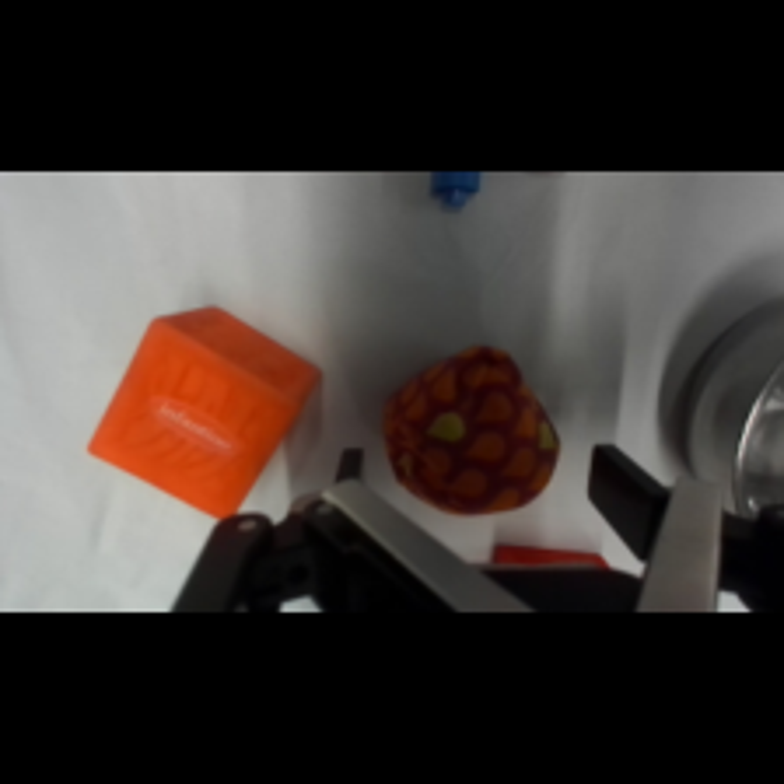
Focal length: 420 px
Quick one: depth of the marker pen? not visible
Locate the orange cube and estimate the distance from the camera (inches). (201,407), 5.6 inches
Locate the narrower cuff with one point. can't see any narrower cuff
